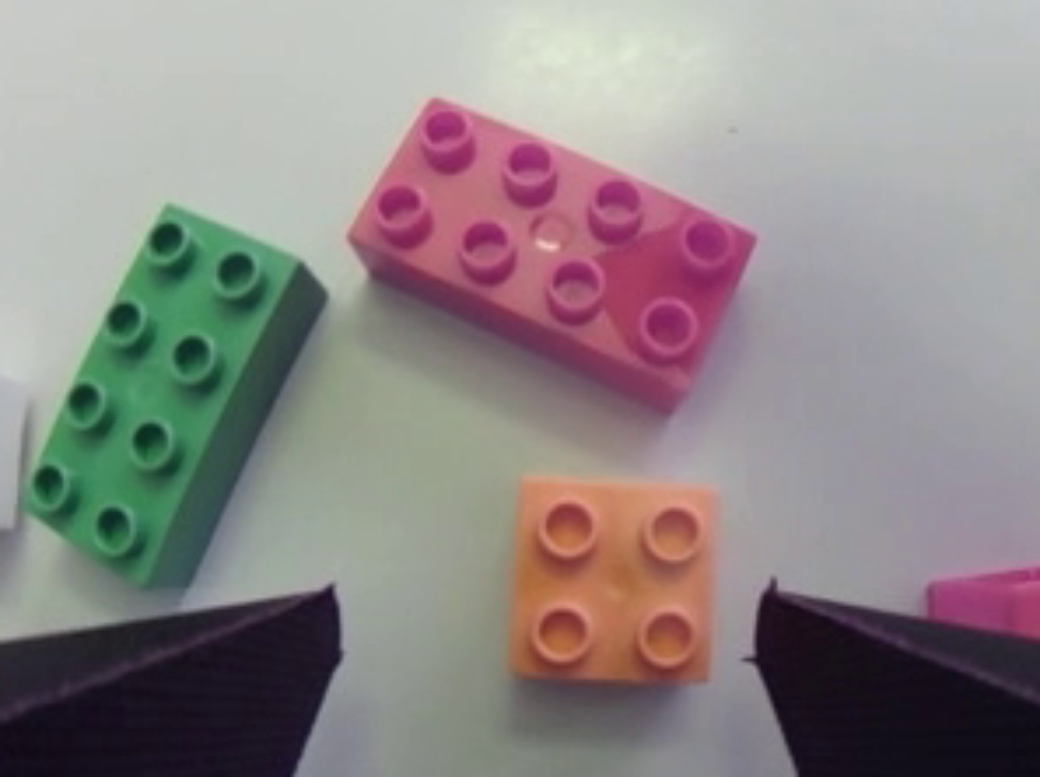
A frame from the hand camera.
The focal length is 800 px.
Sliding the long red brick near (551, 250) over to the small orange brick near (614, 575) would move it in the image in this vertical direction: down.
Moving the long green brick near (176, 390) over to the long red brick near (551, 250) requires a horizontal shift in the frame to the right.
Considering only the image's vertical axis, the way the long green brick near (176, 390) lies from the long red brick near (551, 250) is down.
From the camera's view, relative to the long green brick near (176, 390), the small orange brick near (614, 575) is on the right.
